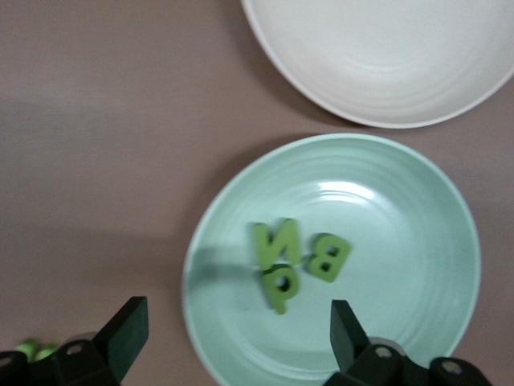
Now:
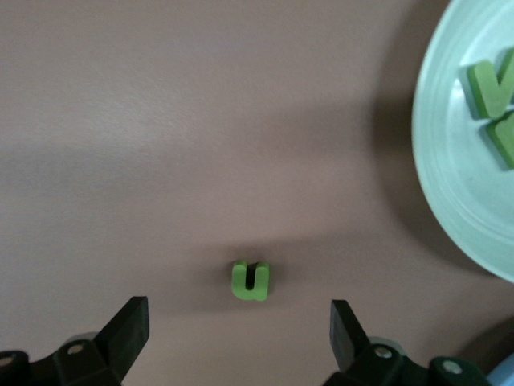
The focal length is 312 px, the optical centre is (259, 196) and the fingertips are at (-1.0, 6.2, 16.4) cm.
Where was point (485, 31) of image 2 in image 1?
[273, 200]
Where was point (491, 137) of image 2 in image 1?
[261, 282]
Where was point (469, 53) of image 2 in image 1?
[255, 214]
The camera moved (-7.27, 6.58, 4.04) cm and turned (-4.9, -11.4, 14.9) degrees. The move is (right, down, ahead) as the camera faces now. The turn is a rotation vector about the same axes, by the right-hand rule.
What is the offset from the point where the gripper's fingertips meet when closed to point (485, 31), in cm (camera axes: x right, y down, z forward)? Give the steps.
In image 1: (273, 200)
Lens distortion: small
With the camera's turn undone = (273, 200) rotated by (4.9, 11.4, -14.9) degrees = (333, 161)
Shift in x = 333 - 485 = -152 px
Pixels from centre = 333 - 259 = 74 px
Depth = (focal length × move right - pixels from centre × move ahead) / shift = (312 × (-7.27) - 74 × 4.04) / (-152) = (-2268.24 - 298.96) / (-152) = -2567.2 / (-152) = 16.9 cm
Right of the camera = (x - centre x) × depth / focal length = (485 - 259) × 16.9 / 312 = 12.2 cm
Down from the camera = (y - centre y) × depth / focal length = (31 - 196) × 16.9 / 312 = -8.9 cm
Offset = (right, down, depth) - fingertips = (12.2, -8.9, 16.9) - (-1.0, 6.2, 16.4) = (13.2, -15.1, 0.5) cm
Between the fingers? no
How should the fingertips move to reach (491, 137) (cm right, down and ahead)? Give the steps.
In image 1: (261, 282)
Lens distortion: small
With the camera's turn undone = (261, 282) rotated by (4.9, 11.4, -14.9) degrees = (342, 245)
Shift in x = 342 - 491 = -149 px
Pixels from centre = 342 - 259 = 83 px
Depth = (focal length × move right - pixels from centre × move ahead) / shift = (312 × (-7.27) - 83 × 4.04) / (-149) = (-2268.24 - 335.32) / (-149) = -2603.56 / (-149) = 17.5 cm
Right of the camera ≈ 13.2 cm
Down from the camera ≈ -3.3 cm
Offset = (right, down, depth) - fingertips = (13.2, -3.3, 17.5) - (-1.0, 6.2, 16.4) = (14.2, -9.5, 1.1) cm
Between the fingers? no
